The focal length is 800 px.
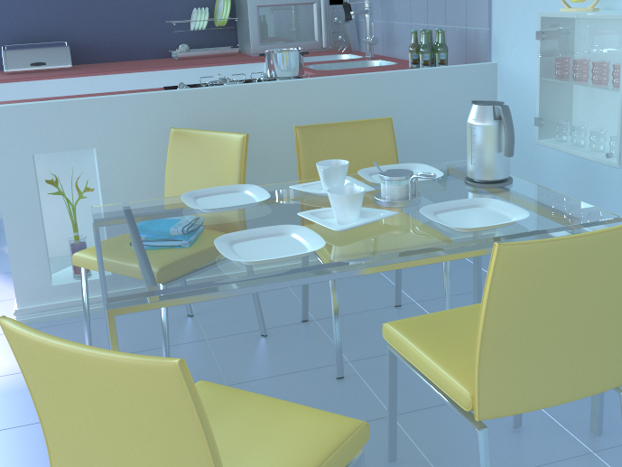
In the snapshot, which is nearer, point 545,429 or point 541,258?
point 541,258

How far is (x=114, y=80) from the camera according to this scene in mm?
4374

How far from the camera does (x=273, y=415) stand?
1.50 meters

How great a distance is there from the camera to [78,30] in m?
4.81

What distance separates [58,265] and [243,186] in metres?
1.26

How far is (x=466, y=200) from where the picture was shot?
78.4 inches

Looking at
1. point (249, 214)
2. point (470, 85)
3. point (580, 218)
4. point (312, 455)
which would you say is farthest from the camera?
point (470, 85)

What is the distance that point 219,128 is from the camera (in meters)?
3.00

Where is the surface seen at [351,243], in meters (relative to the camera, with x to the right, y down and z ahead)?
(0.09, 0.02, 1.78)

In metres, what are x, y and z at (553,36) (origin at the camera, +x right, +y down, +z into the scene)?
(0.80, -0.64, 2.58)

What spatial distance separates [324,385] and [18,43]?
333 cm

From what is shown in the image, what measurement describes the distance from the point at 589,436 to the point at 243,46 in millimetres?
3536

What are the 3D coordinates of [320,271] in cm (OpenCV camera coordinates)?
(2, 8, 172)

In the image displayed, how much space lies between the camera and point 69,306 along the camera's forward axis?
2998 mm

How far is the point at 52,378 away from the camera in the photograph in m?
1.16

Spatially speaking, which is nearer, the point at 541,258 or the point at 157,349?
the point at 541,258

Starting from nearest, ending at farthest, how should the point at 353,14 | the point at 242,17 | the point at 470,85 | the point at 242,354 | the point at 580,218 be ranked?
1. the point at 580,218
2. the point at 242,354
3. the point at 470,85
4. the point at 353,14
5. the point at 242,17

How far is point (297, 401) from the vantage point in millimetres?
2316

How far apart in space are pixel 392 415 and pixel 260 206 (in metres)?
0.63

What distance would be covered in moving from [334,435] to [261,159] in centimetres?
179

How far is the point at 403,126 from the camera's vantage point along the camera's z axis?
321cm

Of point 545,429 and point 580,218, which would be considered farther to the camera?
point 545,429

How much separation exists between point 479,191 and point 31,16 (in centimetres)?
352
